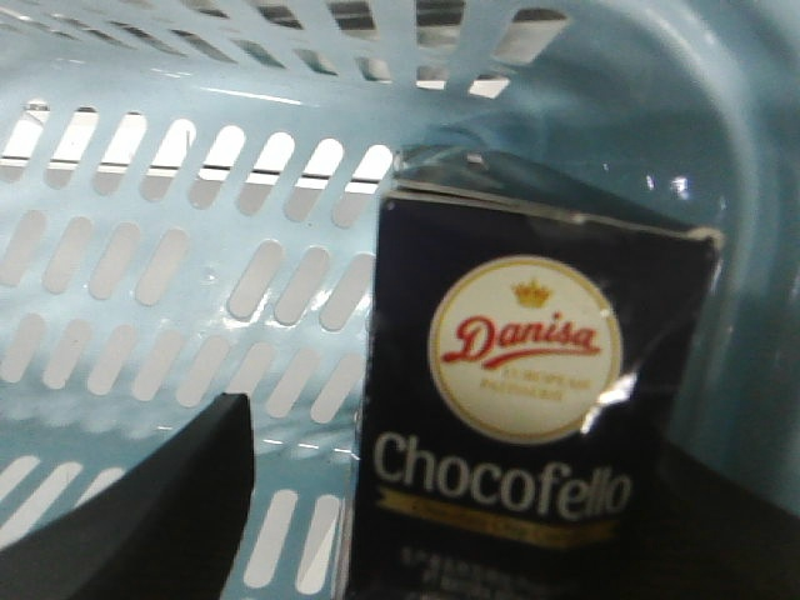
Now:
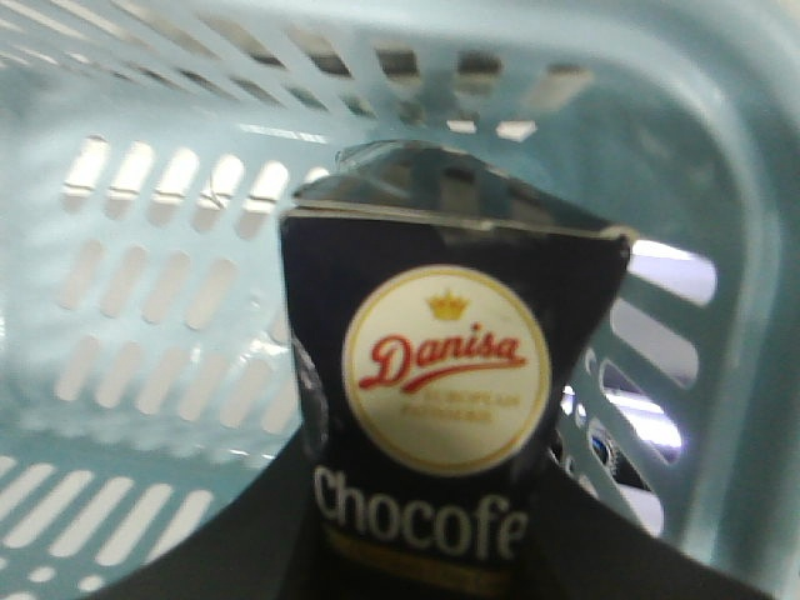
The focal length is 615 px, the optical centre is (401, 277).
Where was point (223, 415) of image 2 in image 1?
[180, 394]
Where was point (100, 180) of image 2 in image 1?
[40, 148]
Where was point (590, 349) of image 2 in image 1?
hidden
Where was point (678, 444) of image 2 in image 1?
moved
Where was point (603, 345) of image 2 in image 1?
hidden
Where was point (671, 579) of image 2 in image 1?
on the gripper
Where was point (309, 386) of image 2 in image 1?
moved
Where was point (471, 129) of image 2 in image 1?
[441, 86]
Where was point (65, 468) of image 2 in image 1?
[13, 454]
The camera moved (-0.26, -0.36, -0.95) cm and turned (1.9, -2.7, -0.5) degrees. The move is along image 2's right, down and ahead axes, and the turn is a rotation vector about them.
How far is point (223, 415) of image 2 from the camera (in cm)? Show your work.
Match in image 1: (180, 394)
Lens distortion: small
Corrected for the turn = (180, 394) rotated by (-1.9, 2.7, 0.5) degrees = (210, 411)
Disparity in x = 210 - 223 = -13 px
Pixels from centre = 210 - 401 = -191 px
Depth = (focal length * move right - pixels from centre * move ahead) / disparity = (615 * (-0.26) - (-191) * (-0.95)) / (-13) = (-159.9 - 181.45) / (-13) = -341.35 / (-13) = 26.3 cm
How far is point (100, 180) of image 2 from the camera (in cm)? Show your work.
Match in image 1: (40, 148)
Lens distortion: small
Corrected for the turn = (40, 148) rotated by (-1.9, 2.7, 0.5) degrees = (81, 169)
Disparity in x = 81 - 100 = -19 px
Pixels from centre = 81 - 401 = -320 px
Depth = (focal length * move right - pixels from centre * move ahead) / disparity = (615 * (-0.26) - (-320) * (-0.95)) / (-19) = (-159.9 - 304) / (-19) = -463.9 / (-19) = 24.4 cm
